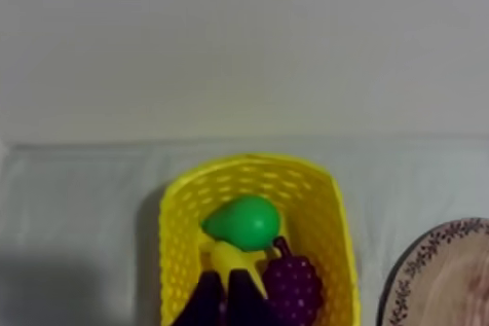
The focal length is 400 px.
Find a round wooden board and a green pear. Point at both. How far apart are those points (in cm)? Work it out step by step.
Round wooden board: pixel (476, 292), depth ≈ 42.1 cm
Green pear: pixel (242, 222), depth ≈ 42.8 cm
Offset across the image ≈ 33.1 cm
Depth offset = 42.8 − 42.1 = 0.7 cm
Straight-line distance = √(offset across the image² + depth offset²) = √(33.1² + 0.7²) = 33.1 cm
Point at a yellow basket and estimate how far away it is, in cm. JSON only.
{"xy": [178, 240], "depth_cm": 41.8}
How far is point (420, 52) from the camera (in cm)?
38.8
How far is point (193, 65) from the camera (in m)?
0.425
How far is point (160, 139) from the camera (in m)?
0.540
